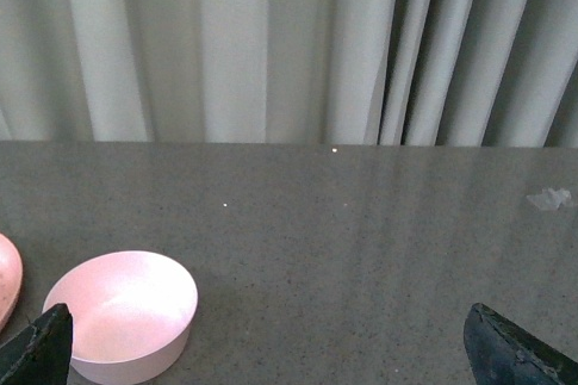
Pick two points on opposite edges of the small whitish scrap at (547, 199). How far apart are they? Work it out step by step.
Actual size ≈ 5.8 cm
Opposite edges: (528, 199), (573, 199)
Apparent size = 573 - 528 = 45 px
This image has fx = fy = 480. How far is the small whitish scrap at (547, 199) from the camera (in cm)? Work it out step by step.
Distance from the camera = focal length * actual size / apparent size = 480 * 5.8 / 45 = 61.9 cm
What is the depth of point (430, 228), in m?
0.544
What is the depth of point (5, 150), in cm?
73.1
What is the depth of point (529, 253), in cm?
50.3
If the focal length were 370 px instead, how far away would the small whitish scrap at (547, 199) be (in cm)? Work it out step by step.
Distance from the camera = focal length * actual size / apparent size = 370 * 5.8 / 45 = 47.7 cm
